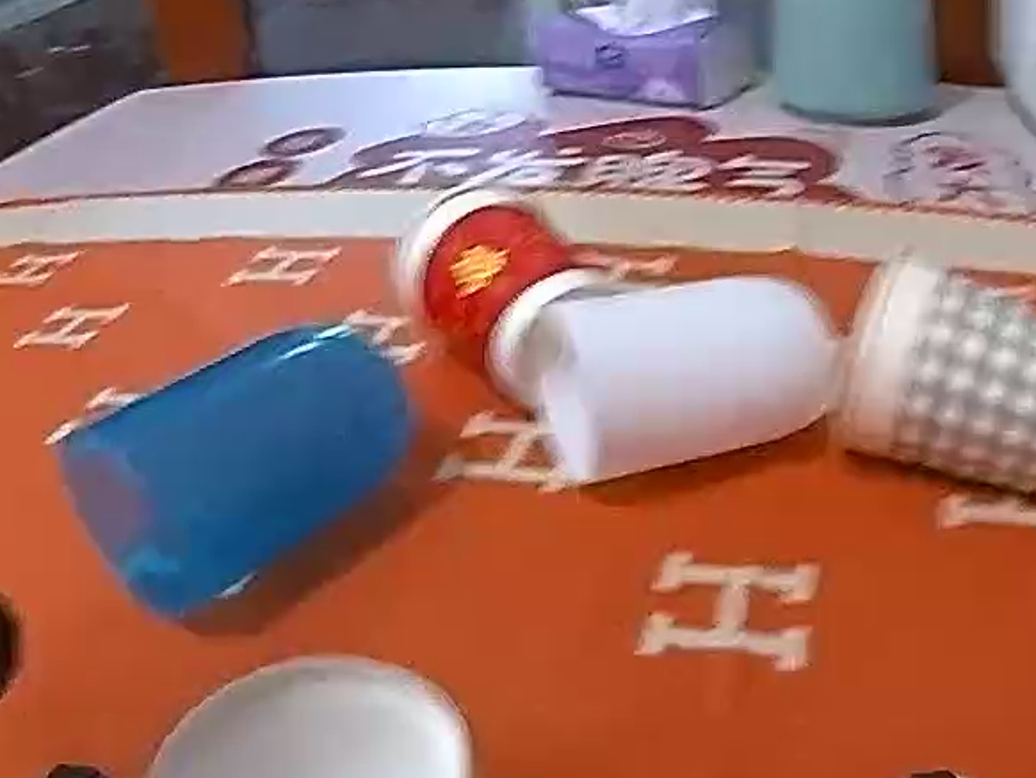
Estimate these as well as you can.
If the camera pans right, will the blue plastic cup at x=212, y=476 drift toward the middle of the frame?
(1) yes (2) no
2
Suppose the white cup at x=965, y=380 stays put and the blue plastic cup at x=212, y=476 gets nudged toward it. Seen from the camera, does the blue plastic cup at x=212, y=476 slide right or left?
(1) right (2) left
1
